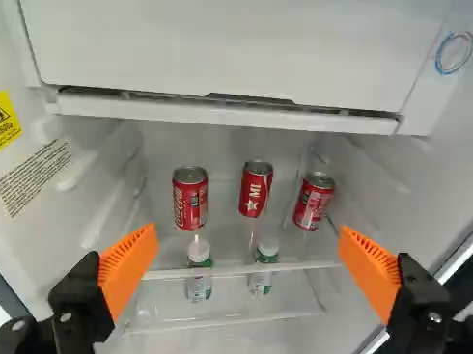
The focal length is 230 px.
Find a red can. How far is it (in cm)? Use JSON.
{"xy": [188, 178], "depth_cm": 36.6}
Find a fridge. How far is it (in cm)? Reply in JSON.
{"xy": [102, 66], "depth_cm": 17.4}
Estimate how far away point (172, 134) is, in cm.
49.1
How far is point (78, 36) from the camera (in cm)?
16.0
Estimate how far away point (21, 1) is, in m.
0.14
